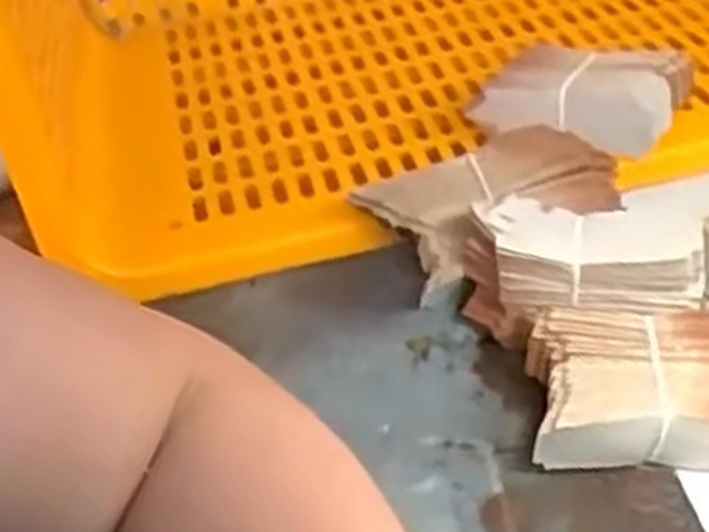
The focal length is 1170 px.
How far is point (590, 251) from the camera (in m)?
0.553
